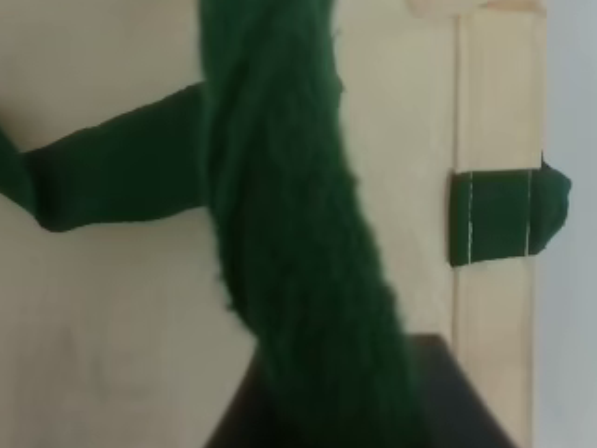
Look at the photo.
So how far away from us is the bag at pixel (84, 342) in this picture? Answer: Approximately 18.7 in.
how far the bag at pixel (84, 342) from the handle at pixel (491, 216) Answer: Approximately 7.3 in.
What depth would a depth sensor at the camera report for the spot at (67, 434)? Answer: Approximately 18.6 in.
How far is the handle at pixel (491, 216) from me, looking through this camera? Answer: Approximately 20.0 in.
What's the range from the camera to the spot at (116, 93)? Answer: Approximately 18.6 in.
What's the z-distance of the spot at (84, 396) from the camera? Answer: Approximately 18.6 in.
Has the spot at (151, 439) got more than 43 in of space between it and the camera? Answer: No.
Where along the depth axis is the spot at (408, 62), counting from the camera? Answer: Approximately 19.7 in.
